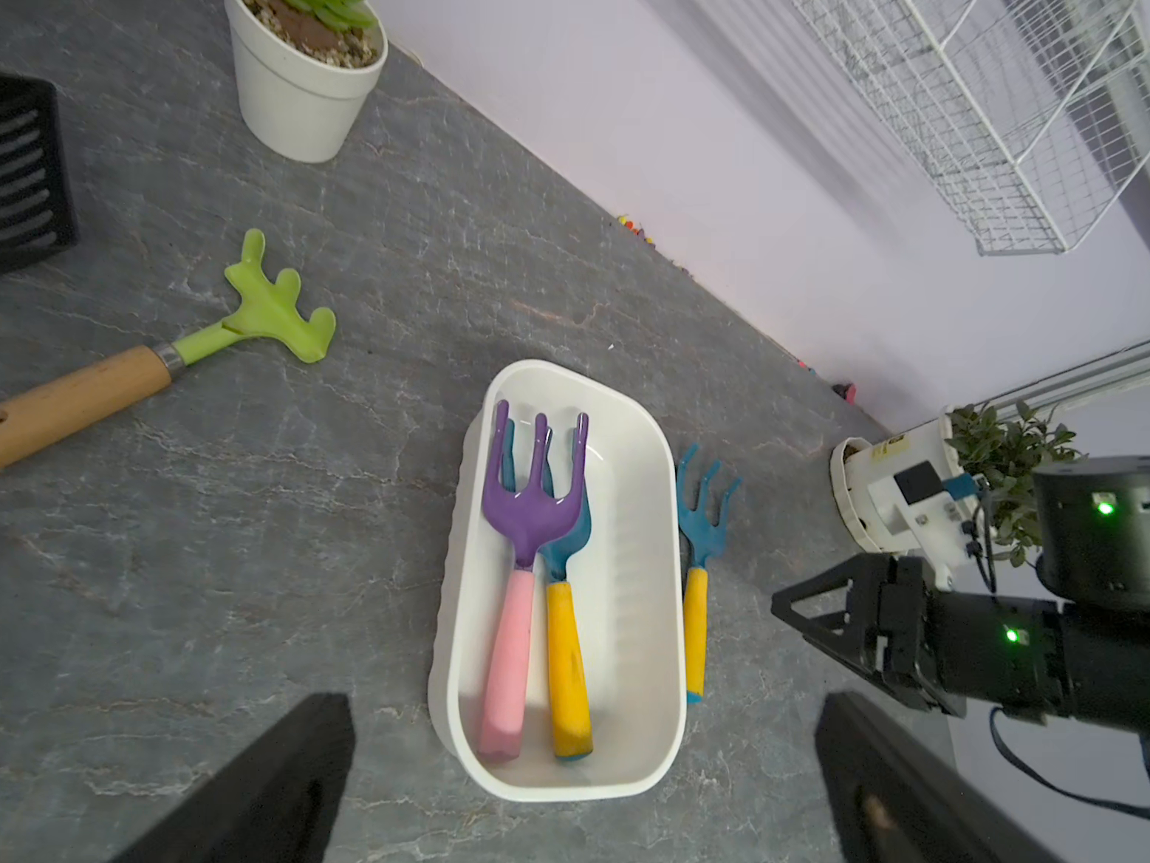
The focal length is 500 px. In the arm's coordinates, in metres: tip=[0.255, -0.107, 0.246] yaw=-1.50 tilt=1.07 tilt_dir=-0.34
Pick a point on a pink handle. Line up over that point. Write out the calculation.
Pink handle: pixel (503, 712)
Where the gripper would land: (316, 712)
Offset right in the image ≈ 0.095 m
Offset up in the image ≈ -0.001 m
Image right, in the arm's axes = (cos(yaw), sin(yaw)) = (cos(-1.50), sin(-1.50)) = (0.071, -0.997)
Image up, in the arm's axes = (-sin(yaw), cos(yaw)) = (0.997, 0.071)
Move = offset right · image right + offset up · image up = 0.095 · (0.071, -0.997) + (-0.001) · (0.997, 0.071) = (0.006, -0.095) m
Target = tip + move = (0.255, -0.107) + (0.006, -0.095) = (0.261, -0.202) m
Length of the move = √(0.006² + (-0.095)²) = 0.095 m
Lined up before moving (within 0.02 m)? 0.095 ≥ 0.02, so no
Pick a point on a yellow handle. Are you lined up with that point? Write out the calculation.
Yellow handle: pixel (572, 728)
Where the gripper would land: (316, 712)
Offset right in the image ≈ 0.145 m
Offset up in the image ≈ -0.009 m
Image right, in the arm's axes = (cos(yaw), sin(yaw)) = (cos(-1.50), sin(-1.50)) = (0.071, -0.997)
Image up, in the arm's axes = (-sin(yaw), cos(yaw)) = (0.997, 0.071)
Move = offset right · image right + offset up · image up = 0.145 · (0.071, -0.997) + (-0.009) · (0.997, 0.071) = (0.001, -0.145) m
Target = tip + move = (0.255, -0.107) + (0.001, -0.145) = (0.256, -0.252) m
Length of the move = √(0.001² + (-0.145)²) = 0.145 m
Lined up (within 0.02 m)? 0.145 ≥ 0.02, so no
